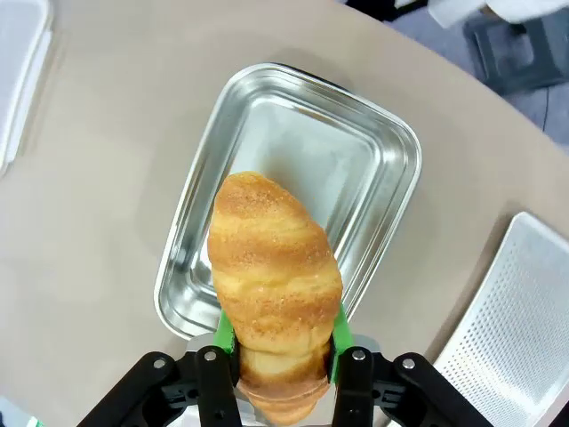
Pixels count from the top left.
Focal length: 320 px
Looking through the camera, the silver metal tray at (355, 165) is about 9.1 in away.
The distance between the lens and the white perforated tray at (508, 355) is 11.4 in.
